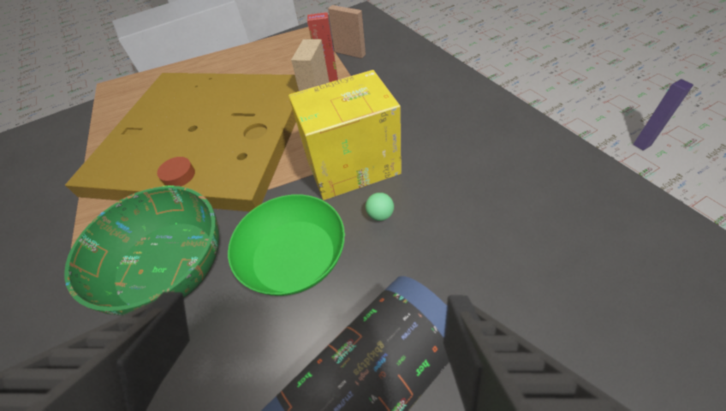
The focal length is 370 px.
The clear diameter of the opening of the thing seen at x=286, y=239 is 3.9 inches.
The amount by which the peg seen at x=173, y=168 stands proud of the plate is 0.5 inches.
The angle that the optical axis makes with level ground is 51 degrees.
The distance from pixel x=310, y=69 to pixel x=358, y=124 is 5.7 inches.
